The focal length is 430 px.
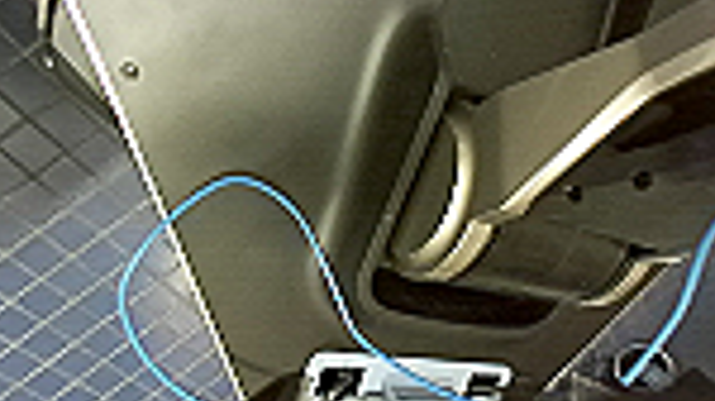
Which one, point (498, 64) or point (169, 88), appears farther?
point (498, 64)

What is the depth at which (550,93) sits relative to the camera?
0.22m

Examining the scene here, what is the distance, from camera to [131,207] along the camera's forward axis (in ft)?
1.90

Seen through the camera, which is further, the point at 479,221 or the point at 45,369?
the point at 45,369

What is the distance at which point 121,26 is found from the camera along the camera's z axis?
0.25m

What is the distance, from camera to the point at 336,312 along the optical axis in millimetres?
340

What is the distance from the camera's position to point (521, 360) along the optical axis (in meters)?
0.43

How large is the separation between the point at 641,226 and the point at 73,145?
23.43 inches

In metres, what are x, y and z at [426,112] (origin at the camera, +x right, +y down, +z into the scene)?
(0.044, -0.056, 0.275)

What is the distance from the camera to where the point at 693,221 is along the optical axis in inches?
8.48

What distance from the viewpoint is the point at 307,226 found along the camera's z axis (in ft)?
1.00

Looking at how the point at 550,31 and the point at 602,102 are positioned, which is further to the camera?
the point at 550,31

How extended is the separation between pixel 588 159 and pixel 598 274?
0.402 ft

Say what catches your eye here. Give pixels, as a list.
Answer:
- blue cable [212, 188]

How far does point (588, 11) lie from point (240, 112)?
32.3 cm

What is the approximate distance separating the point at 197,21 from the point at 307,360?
0.848ft

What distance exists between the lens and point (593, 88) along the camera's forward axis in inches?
8.14

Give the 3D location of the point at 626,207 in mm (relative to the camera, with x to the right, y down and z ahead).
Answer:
(133, 4, 208)
